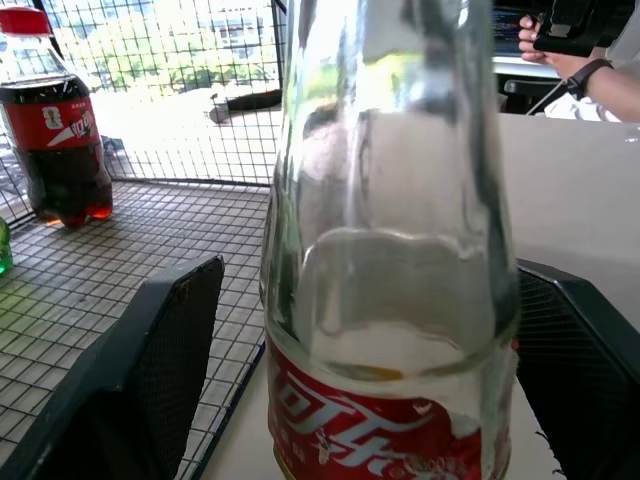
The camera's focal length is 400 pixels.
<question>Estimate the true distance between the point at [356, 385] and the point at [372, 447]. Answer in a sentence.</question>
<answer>The point at [356, 385] and the point at [372, 447] sit about 12 millimetres from each other.</answer>
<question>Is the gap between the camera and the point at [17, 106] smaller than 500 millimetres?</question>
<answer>yes</answer>
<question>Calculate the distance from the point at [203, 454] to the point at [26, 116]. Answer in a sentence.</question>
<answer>Going straight from the point at [203, 454] to the point at [26, 116] covers 270 millimetres.</answer>
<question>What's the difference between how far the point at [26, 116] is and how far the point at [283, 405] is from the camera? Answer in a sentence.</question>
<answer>The extra depth of the point at [26, 116] over the point at [283, 405] is 204 millimetres.</answer>
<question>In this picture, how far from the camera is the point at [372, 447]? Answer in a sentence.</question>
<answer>The camera is separated from the point at [372, 447] by 67 millimetres.</answer>
